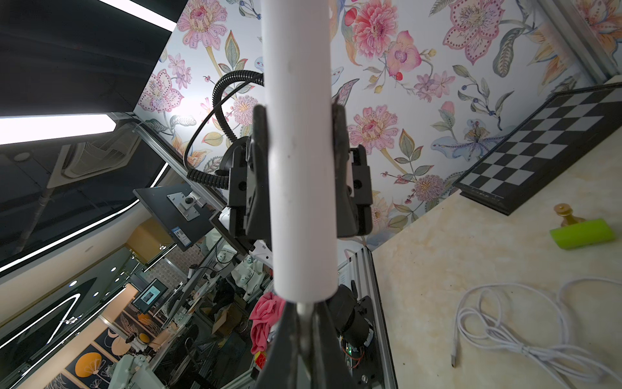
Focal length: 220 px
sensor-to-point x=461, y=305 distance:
16.5 in
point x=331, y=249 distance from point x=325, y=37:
2.5 in
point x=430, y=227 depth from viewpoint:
24.1 in
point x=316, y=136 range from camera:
2.6 in
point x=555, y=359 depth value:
11.5 in
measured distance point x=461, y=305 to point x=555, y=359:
5.1 in
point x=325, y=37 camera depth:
2.6 in
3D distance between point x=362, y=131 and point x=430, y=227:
12.8 in
